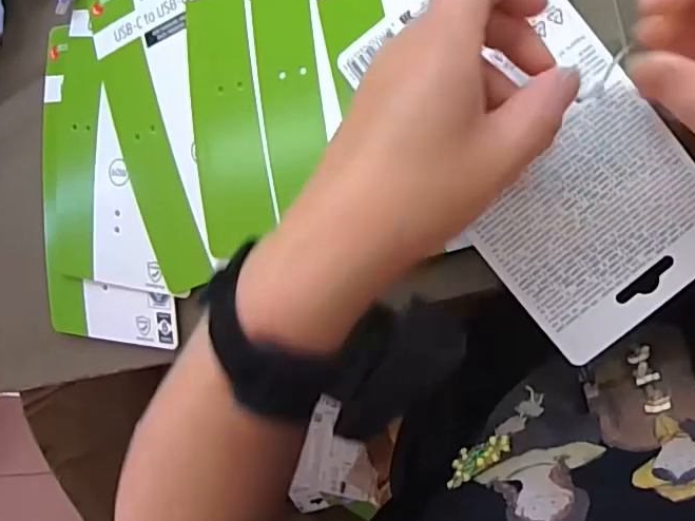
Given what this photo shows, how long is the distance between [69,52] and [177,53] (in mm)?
82

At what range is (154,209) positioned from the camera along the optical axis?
343mm

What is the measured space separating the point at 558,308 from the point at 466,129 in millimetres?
110

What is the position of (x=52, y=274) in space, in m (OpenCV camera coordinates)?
(-0.190, 0.013, 0.378)

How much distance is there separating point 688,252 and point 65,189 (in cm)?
34.1

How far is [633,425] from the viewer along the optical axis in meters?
0.254

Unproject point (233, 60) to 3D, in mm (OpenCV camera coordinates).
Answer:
(-63, -98, 318)

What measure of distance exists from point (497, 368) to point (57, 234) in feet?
0.908

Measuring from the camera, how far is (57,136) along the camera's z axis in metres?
0.361

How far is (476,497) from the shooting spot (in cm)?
25.8

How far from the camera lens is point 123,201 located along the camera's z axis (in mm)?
351

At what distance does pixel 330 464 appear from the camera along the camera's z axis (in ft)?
2.818

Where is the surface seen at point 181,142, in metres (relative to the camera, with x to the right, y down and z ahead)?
(-0.090, -0.058, 0.333)

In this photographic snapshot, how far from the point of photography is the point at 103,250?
36.2 cm

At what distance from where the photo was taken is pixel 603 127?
261mm

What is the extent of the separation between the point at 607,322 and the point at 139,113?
0.265 metres

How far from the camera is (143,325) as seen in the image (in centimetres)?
36.3
